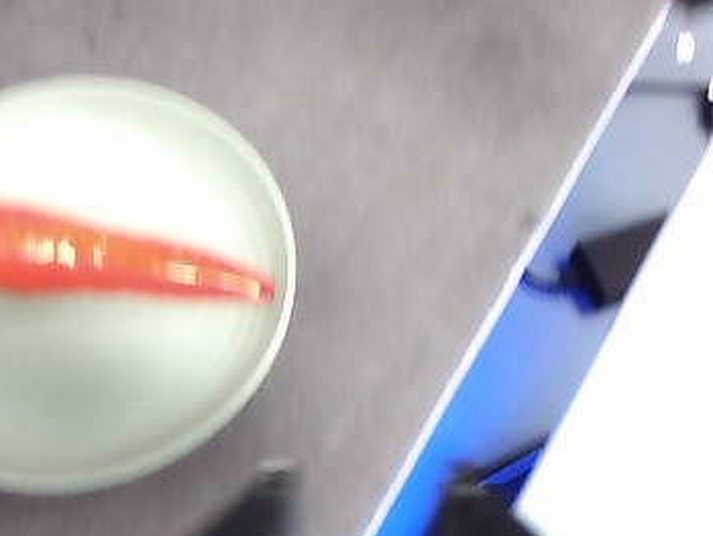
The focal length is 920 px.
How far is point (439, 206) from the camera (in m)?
0.47
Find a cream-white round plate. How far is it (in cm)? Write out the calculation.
Pixel: (66, 394)
Edges: (67, 78), (67, 492)
Size in pixels = 492 - 78 = 414 px
Physical size ≈ 19.9 cm
Distance = focal length · physical size / size in pixels = 920 · 19.9 / 414 = 44.2 cm
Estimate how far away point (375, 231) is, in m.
0.46
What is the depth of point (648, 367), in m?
0.43
